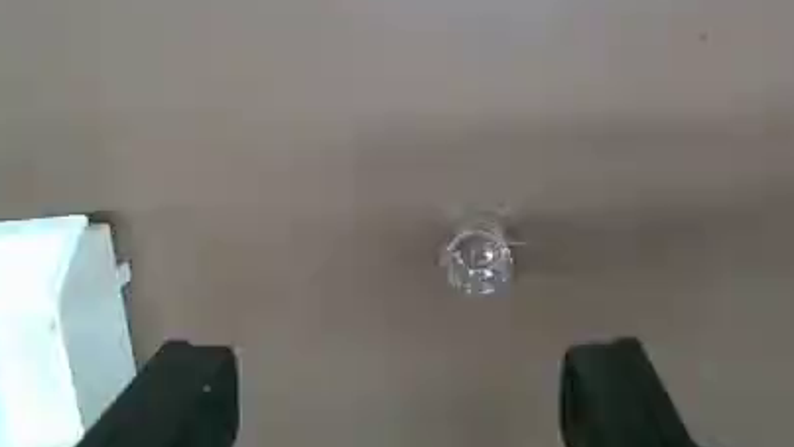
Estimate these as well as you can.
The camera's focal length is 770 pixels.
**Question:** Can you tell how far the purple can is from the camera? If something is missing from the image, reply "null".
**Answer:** null

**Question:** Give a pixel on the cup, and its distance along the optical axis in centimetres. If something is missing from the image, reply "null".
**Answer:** <477, 258>, 63.4 centimeters

